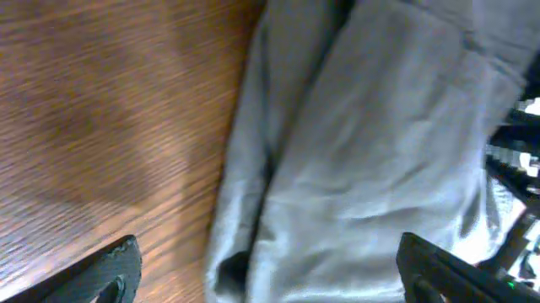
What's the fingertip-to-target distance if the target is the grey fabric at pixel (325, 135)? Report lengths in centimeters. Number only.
6.4

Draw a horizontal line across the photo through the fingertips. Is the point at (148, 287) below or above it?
below

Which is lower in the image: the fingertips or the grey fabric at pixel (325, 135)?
the fingertips

